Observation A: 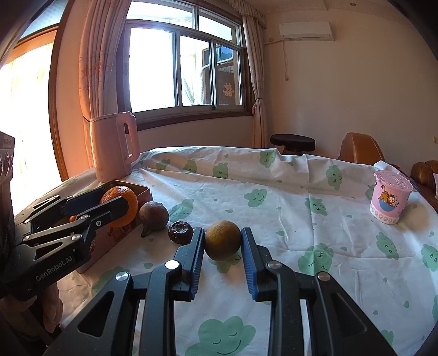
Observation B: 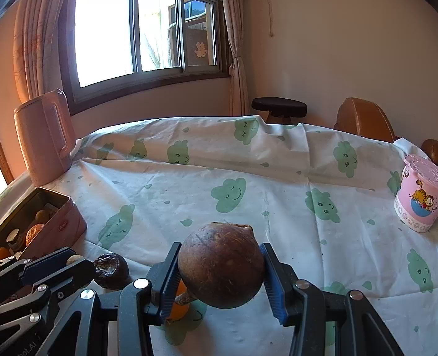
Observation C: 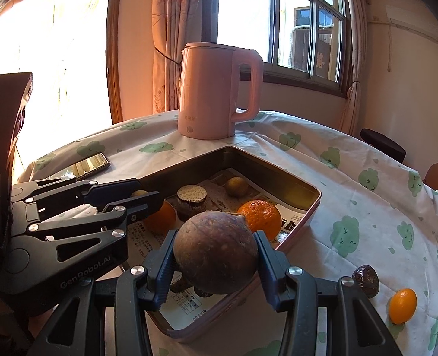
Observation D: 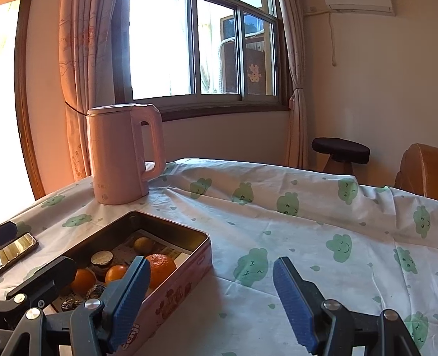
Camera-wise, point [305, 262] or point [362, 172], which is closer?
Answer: point [305, 262]
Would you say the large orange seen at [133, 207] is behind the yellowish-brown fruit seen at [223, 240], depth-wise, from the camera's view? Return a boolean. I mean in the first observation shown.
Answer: True
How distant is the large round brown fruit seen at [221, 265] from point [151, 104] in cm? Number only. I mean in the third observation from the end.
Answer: 152.9
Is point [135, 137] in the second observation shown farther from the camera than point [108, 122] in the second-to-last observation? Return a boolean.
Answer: False
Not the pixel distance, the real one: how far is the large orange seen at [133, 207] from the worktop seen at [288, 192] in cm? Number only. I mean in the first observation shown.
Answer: 30.1
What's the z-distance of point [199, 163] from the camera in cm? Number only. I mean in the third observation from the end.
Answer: 31.8
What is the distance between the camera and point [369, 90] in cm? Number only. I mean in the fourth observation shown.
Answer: 182.7
